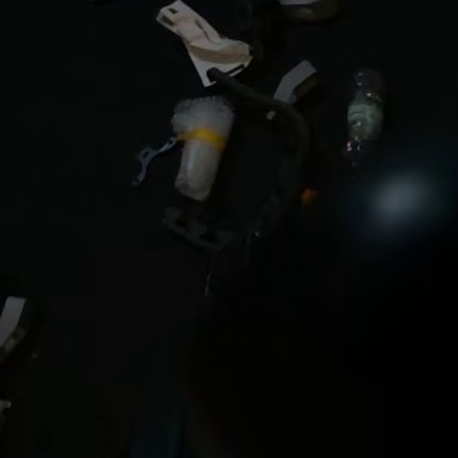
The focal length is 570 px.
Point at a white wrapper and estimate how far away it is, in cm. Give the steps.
Position in the image: (204, 120)
Opposite edges: (202, 98), (202, 200)
Apparent size = 200 − 98 = 102 px
True size ≈ 15.4 cm
Depth = focal length × true size / apparent size = 570 × 15.4 / 102 = 86.1 cm
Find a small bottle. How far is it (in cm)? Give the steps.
Position in the image: (365, 108)
Opposite edges: (347, 115), (383, 118)
Apparent size = √((383 − 347)² + (118 − 115)²) = 36 px
True size ≈ 4.9 cm
Depth = focal length × true size / apparent size = 570 × 4.9 / 36 = 77.6 cm
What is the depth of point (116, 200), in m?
0.87
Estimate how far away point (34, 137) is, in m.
0.96
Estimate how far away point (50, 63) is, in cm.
102.4
